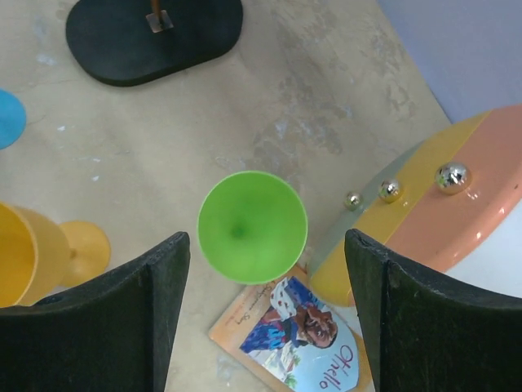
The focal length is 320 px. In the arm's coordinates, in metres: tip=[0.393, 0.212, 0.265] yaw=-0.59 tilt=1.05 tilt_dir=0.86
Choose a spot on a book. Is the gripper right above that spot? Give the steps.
Book: at (285, 335)
Spot straight below the gripper: (225, 243)
Gap right in the picture: about 0.074 m
Gap up in the picture: about -0.111 m
Picture right, in the arm's axes = (cos(yaw), sin(yaw)) = (cos(-0.59), sin(-0.59)) = (0.831, -0.556)
Picture up, in the arm's axes = (-sin(yaw), cos(yaw)) = (0.556, 0.831)
Move = gap right * picture right + gap up * picture up = 0.074 * (0.831, -0.556) + (-0.111) * (0.556, 0.831) = (0.000, -0.133) m
Goal = tip + move = (0.393, 0.212) + (0.000, -0.133) = (0.393, 0.079) m
Distance to move = sqrt(0.000^2 + (-0.133)^2) = 0.133 m
Lined up (within 0.02 m)? 0.133 >= 0.02, so no
